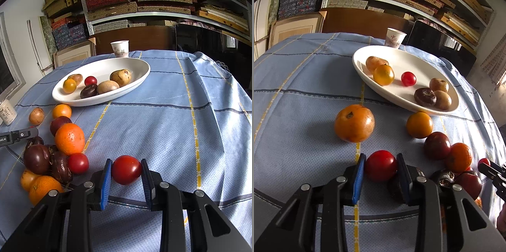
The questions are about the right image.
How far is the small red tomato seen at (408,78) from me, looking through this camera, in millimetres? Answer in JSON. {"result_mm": 219}
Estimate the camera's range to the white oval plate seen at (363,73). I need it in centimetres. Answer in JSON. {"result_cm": 16.8}
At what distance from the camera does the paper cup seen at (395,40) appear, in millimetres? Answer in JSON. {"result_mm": 341}
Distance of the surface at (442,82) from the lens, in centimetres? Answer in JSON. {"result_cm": 22.8}
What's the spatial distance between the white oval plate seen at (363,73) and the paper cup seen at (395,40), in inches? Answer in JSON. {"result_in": 11.6}
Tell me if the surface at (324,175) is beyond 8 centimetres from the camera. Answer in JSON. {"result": true}
